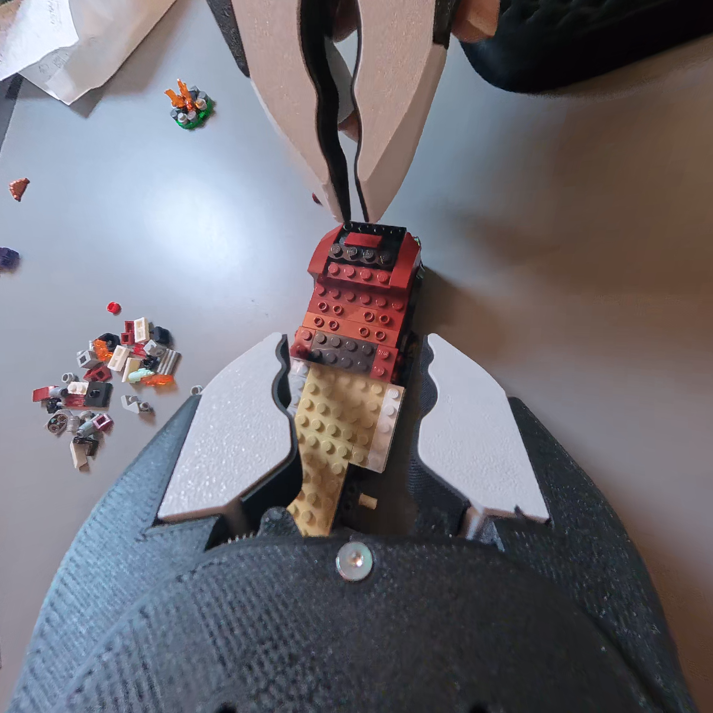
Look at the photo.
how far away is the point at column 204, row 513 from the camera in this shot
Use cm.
6.0 cm.
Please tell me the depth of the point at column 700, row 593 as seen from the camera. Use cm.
11.6 cm.
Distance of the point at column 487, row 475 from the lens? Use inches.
2.7 in.
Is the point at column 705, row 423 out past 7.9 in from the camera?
Nope.
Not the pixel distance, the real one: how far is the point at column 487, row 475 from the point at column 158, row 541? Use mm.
68 mm.
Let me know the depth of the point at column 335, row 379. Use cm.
14.6 cm.
